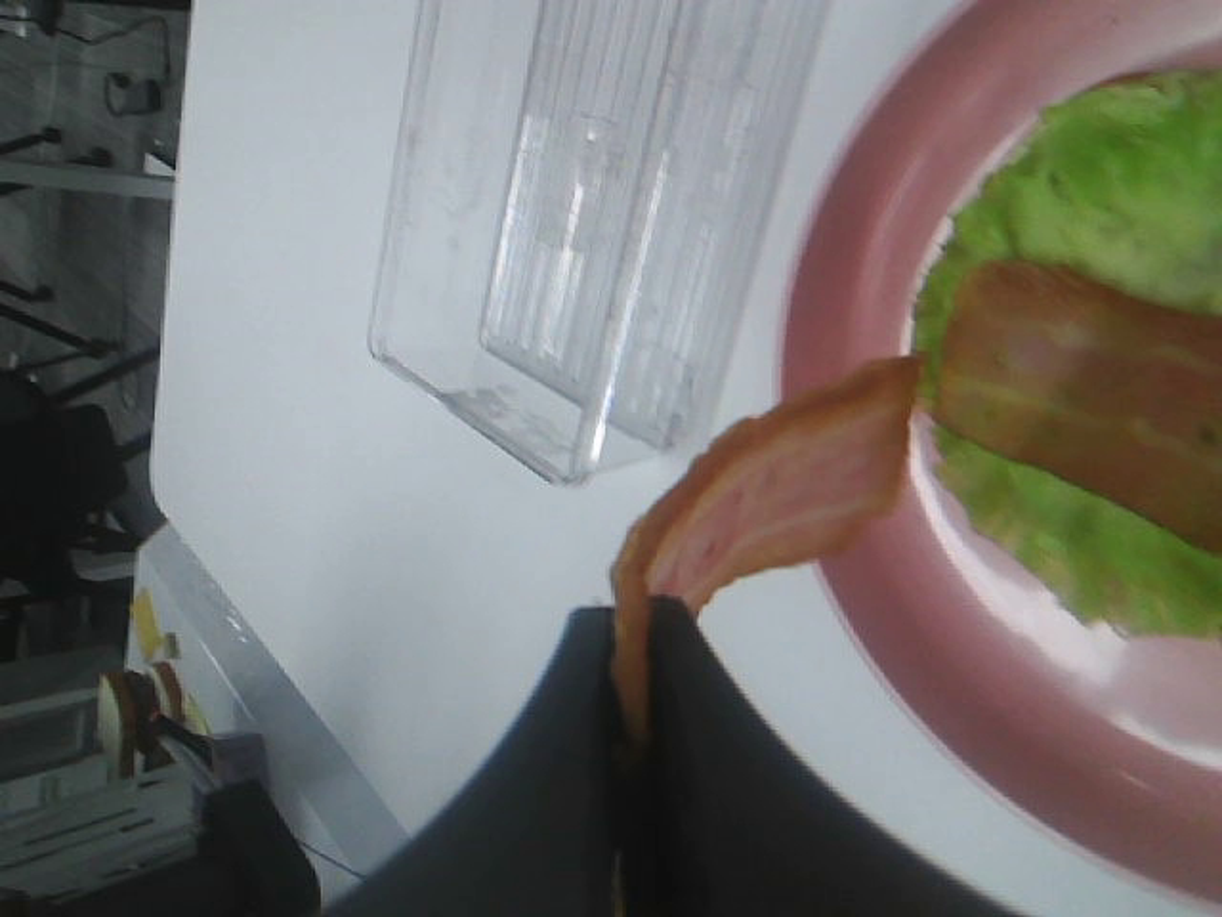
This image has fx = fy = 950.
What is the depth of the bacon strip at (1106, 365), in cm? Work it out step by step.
Actual size ≈ 4.3 cm
Edges: (1070, 482), (1129, 296)
Size in the image = √((1129 - 1070)² + (482 - 296)²) = 195 px
Depth = focal length × actual size / size in the image = 950 × 4.3 / 195 = 20.9 cm
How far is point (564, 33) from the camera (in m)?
0.374
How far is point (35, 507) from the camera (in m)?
2.277
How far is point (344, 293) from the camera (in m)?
0.516
